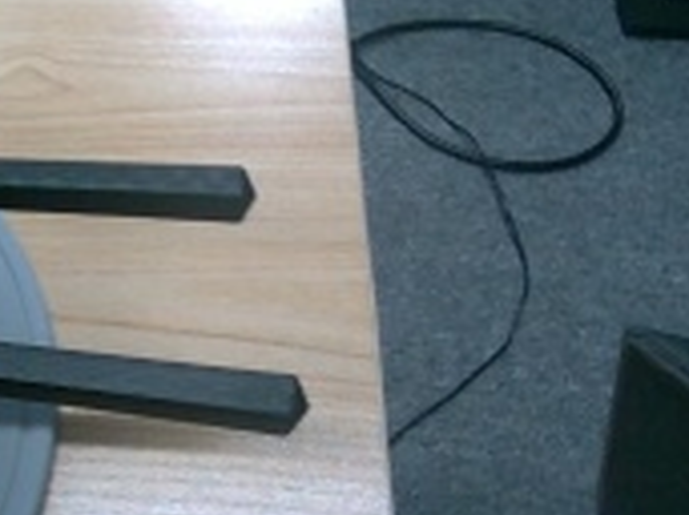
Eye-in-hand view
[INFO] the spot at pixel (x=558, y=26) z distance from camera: 123.4 cm
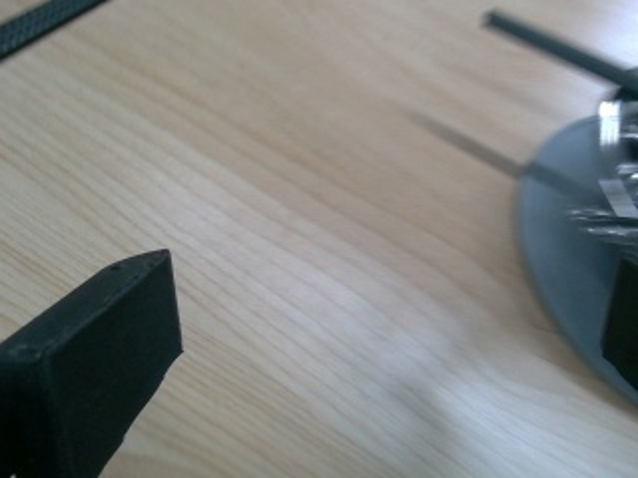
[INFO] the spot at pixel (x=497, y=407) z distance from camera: 14.6 cm
